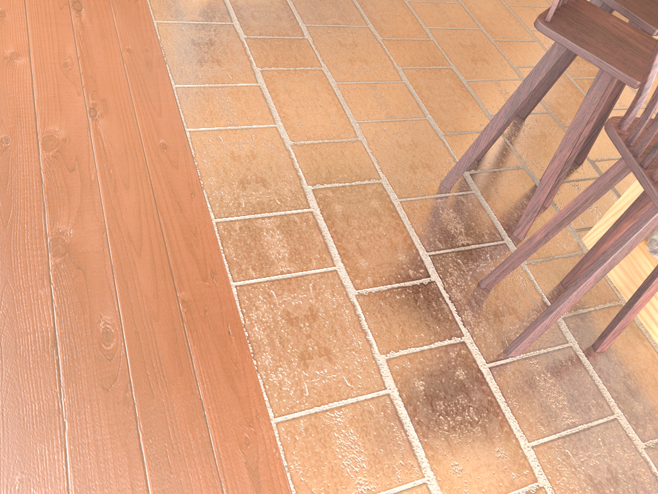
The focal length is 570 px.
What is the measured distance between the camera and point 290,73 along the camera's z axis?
291cm

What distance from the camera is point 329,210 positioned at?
93.8 inches

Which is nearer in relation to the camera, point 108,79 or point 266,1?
point 108,79

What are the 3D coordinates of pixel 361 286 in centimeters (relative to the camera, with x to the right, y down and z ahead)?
(12, 15, 217)

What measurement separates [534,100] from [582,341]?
140 cm

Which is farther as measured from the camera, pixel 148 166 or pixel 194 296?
pixel 148 166

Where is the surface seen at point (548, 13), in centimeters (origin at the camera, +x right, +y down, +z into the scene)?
(76, -81, 198)

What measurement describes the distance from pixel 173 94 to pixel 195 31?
54cm

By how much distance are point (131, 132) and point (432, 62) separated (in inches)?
70.5

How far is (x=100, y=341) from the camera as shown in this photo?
1796 millimetres

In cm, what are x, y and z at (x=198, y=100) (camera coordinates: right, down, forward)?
(-60, -67, 261)

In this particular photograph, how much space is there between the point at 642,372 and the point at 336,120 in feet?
5.61

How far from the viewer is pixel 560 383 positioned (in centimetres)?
211

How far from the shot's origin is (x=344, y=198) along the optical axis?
244 centimetres

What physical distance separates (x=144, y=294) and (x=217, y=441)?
567 millimetres

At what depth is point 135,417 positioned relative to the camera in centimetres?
168

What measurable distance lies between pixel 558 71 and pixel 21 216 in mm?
2519

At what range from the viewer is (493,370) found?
6.82ft

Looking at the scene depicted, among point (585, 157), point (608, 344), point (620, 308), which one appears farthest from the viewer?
point (585, 157)

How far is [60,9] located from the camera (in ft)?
9.12

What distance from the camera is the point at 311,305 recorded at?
2.07 m

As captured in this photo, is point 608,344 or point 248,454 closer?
point 248,454

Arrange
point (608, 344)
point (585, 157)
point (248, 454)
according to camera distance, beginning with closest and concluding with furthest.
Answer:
1. point (248, 454)
2. point (608, 344)
3. point (585, 157)
